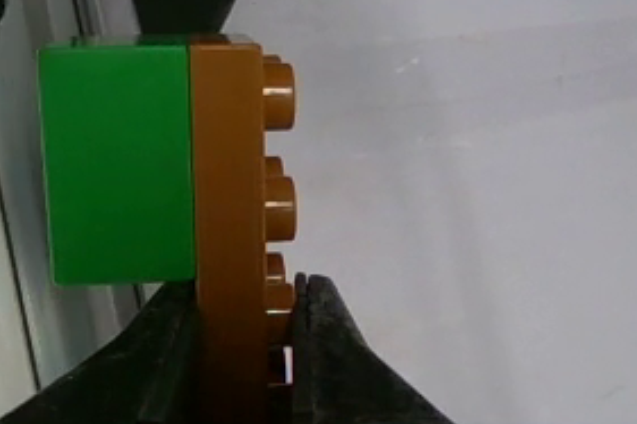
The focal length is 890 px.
**Question:** Is the green lego small enough across to fit a 0.04 meters opening? Return a boolean.
**Answer:** True

**Question:** What's the overall length of the green lego (m)? Roughly is fine. Tell me briefly.
**Answer:** 0.03 meters end to end.

